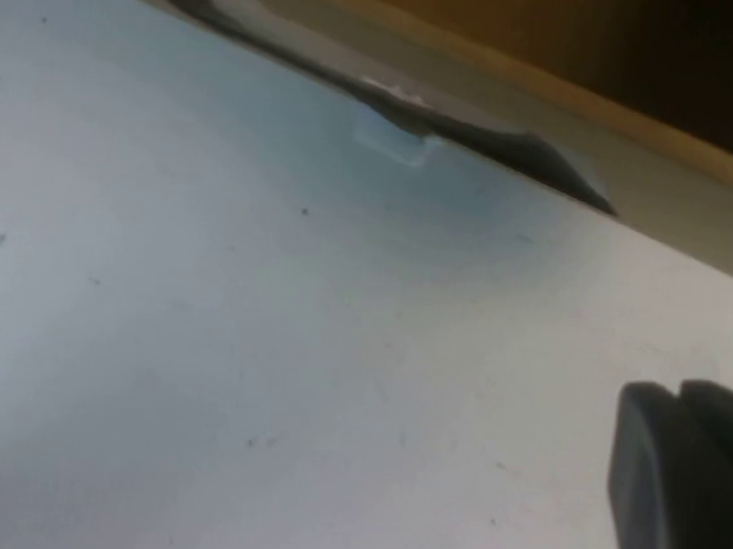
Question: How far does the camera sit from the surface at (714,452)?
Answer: It's about 3 in away.

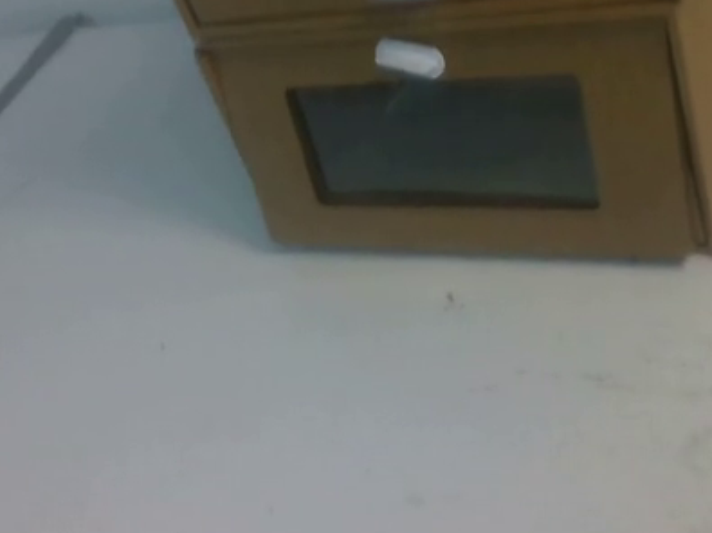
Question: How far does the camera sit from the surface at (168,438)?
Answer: It's about 24 in away.

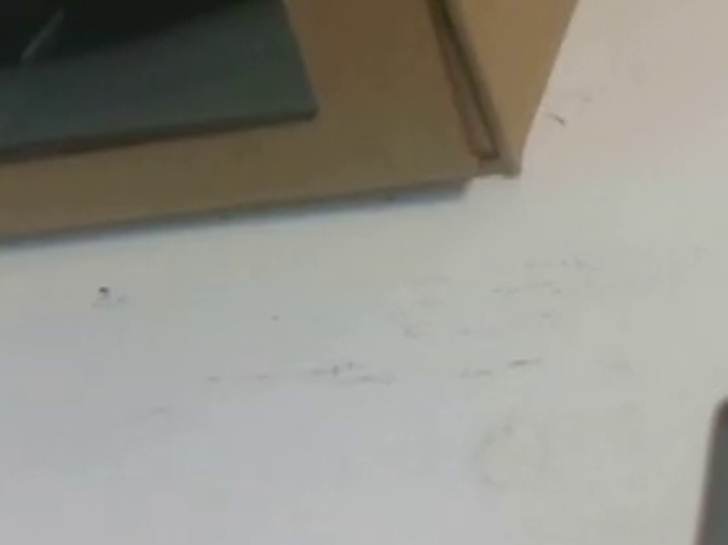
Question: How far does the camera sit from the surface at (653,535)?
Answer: It's about 14 in away.

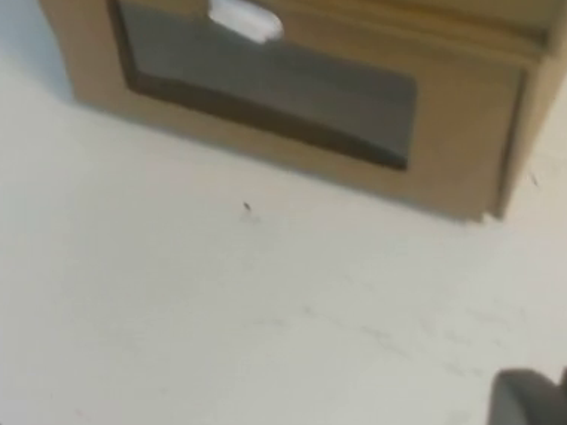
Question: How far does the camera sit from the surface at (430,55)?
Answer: It's about 16 in away.

